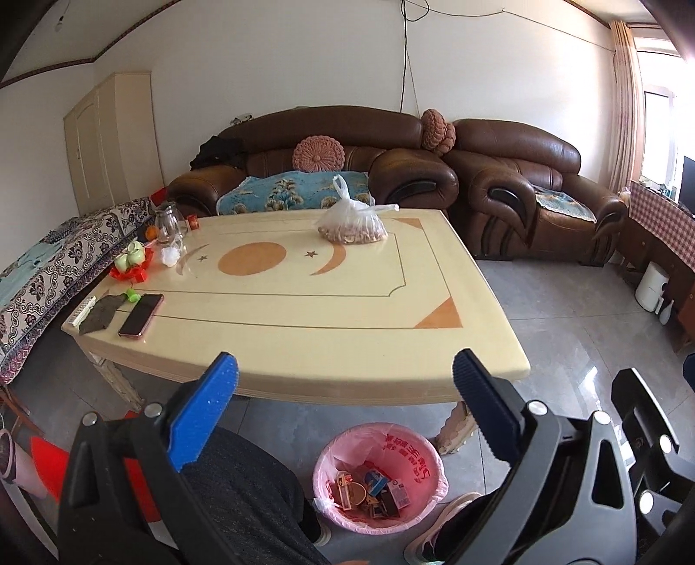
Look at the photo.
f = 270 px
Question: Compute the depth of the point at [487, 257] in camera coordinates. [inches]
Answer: 61.7 in.

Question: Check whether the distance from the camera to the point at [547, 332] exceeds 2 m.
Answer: No.

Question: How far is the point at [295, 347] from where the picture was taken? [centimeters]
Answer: 47.0 cm.

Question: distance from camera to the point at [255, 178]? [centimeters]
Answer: 177.7 cm.

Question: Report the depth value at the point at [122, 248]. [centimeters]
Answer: 143.7 cm.

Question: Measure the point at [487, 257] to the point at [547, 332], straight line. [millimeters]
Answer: 680 mm.

